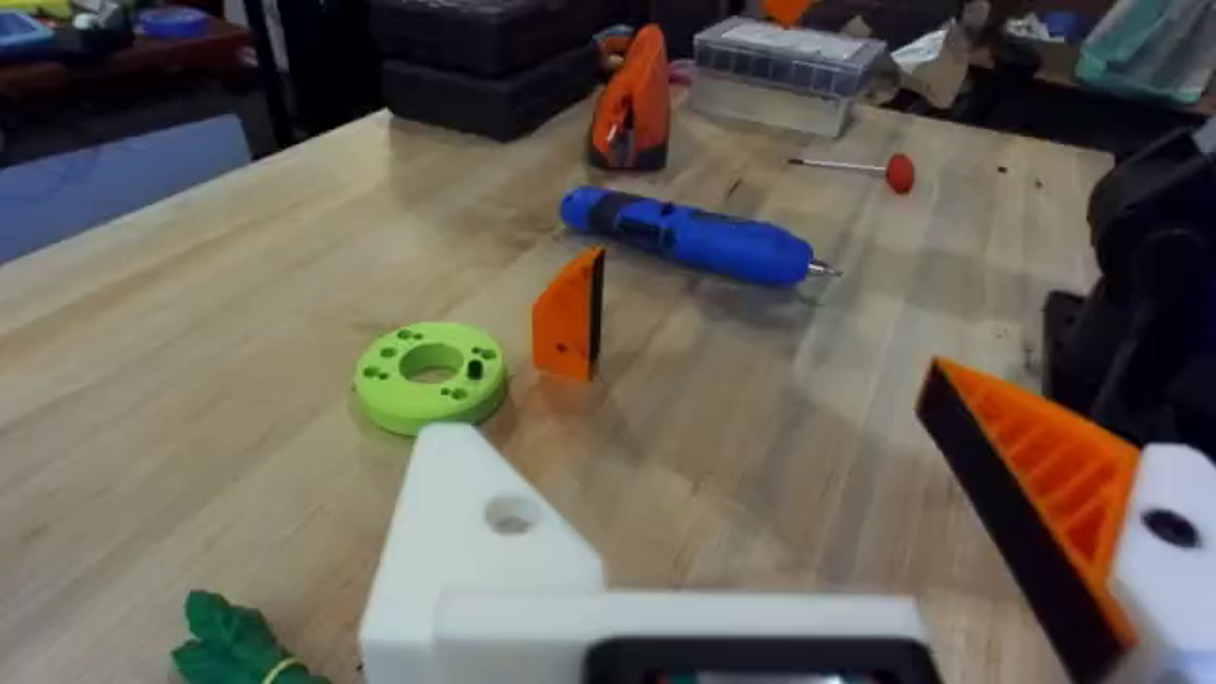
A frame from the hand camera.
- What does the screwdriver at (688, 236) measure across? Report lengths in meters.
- 0.046 meters
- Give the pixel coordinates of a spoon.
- I can't tell, because I don't see any spoon.
